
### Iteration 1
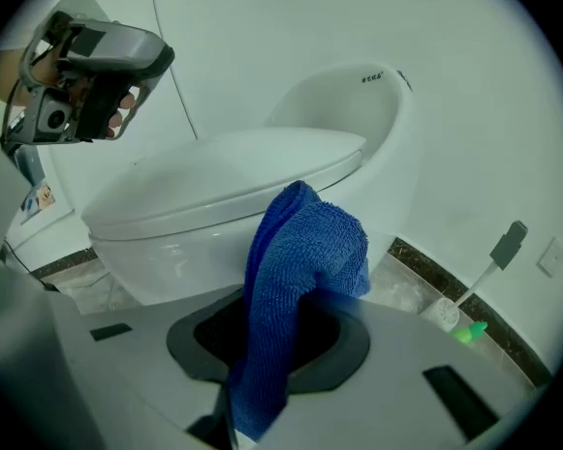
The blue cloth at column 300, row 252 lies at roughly 8.2 centimetres from the camera.
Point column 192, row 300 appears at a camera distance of 7.2 centimetres.
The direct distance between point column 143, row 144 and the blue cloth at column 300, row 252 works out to 89.1 centimetres.
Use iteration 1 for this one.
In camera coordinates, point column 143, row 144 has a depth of 48.6 centimetres.

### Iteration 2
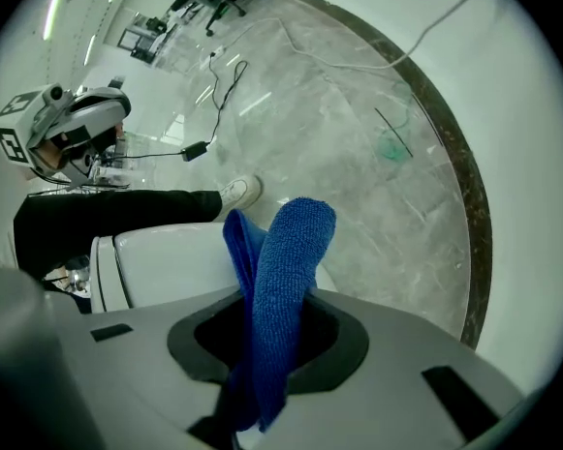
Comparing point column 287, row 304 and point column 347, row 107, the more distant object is point column 347, row 107.
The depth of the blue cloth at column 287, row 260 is 8.0 centimetres.
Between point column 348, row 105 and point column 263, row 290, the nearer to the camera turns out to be point column 263, row 290.
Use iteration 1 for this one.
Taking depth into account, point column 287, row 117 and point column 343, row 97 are 18.3 centimetres apart.
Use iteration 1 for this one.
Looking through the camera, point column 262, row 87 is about 61.3 centimetres away.
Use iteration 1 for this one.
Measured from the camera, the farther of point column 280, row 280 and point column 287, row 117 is point column 287, row 117.
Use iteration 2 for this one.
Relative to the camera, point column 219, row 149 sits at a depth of 60.3 centimetres.
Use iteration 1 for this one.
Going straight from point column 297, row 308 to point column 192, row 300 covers 6.1 centimetres.
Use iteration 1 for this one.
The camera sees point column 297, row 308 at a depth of 8.0 centimetres.
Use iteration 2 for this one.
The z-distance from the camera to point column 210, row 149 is 63.4 centimetres.
